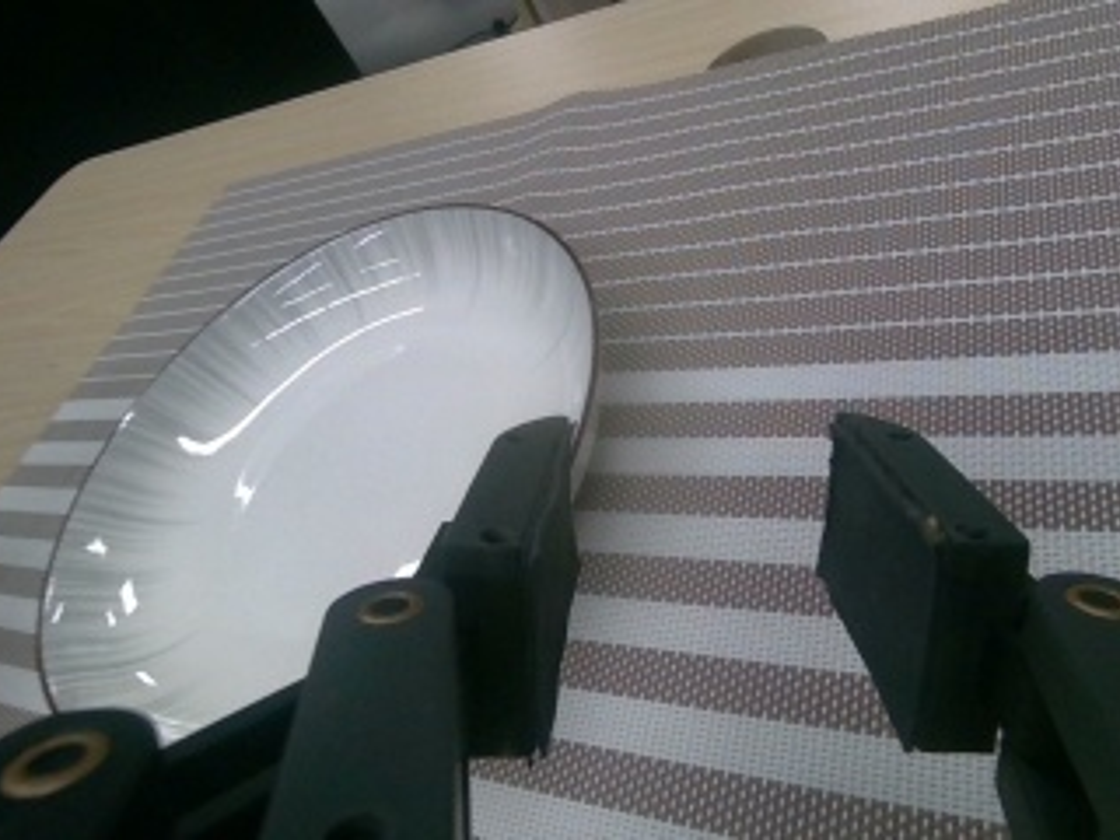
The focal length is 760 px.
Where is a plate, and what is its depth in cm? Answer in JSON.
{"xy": [281, 477], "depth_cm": 26.1}
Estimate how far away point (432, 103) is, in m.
0.392
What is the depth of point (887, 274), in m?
0.212
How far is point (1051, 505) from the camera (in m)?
0.159
